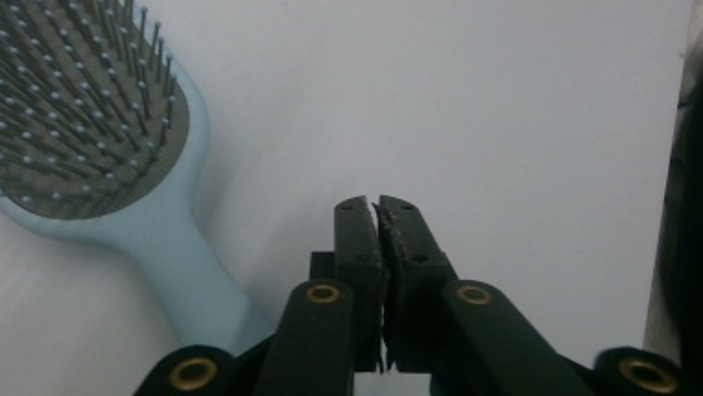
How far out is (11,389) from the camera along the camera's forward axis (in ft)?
0.385

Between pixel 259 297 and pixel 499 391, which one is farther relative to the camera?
pixel 259 297

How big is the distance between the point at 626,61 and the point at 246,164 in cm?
17.3

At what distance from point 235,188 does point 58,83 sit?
6.3 cm

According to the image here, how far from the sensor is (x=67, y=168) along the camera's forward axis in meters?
0.115

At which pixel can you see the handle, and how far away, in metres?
(192, 280), 0.115 metres

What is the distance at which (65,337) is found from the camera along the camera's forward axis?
0.124 metres

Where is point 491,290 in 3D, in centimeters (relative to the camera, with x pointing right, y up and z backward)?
(2.6, -1.7, -7.5)

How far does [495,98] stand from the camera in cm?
17.0

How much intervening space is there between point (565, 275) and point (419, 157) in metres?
0.069

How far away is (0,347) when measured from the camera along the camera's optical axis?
0.396ft

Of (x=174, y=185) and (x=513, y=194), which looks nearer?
(x=174, y=185)

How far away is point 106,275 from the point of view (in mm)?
131

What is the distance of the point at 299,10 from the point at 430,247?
0.441ft

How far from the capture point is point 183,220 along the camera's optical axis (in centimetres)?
12.2

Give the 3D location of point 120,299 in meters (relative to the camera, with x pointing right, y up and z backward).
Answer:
(-0.077, -0.034, -0.129)

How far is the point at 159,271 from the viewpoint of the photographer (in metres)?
0.116

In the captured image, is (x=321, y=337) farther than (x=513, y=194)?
No
